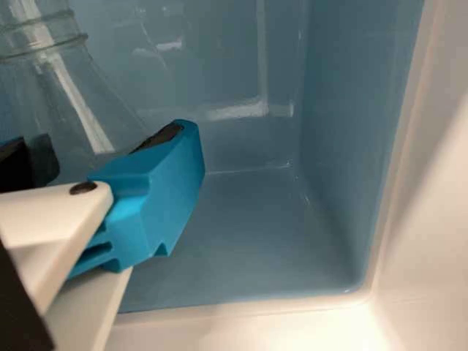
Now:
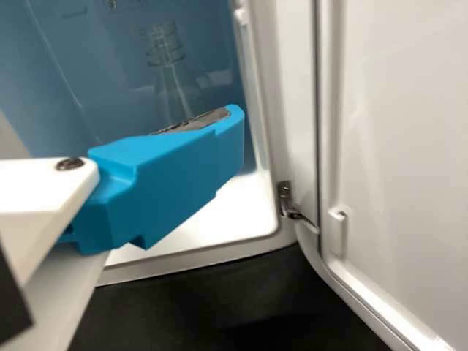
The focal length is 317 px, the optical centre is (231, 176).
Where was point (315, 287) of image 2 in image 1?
out of view
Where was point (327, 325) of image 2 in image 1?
out of view
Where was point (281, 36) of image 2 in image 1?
out of view
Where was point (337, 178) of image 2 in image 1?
out of view
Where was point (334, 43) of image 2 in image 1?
out of view
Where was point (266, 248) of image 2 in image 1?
out of view
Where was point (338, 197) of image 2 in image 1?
out of view
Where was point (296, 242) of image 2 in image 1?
out of view
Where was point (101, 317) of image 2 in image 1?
out of view
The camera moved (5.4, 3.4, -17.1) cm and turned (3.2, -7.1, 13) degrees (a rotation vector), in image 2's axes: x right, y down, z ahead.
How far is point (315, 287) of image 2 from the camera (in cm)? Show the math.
Match in image 1: out of view, so can't triangulate
Depth ≈ 24.2 cm
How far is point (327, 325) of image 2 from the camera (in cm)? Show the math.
Match in image 1: out of view, so can't triangulate
Depth ≈ 22.0 cm
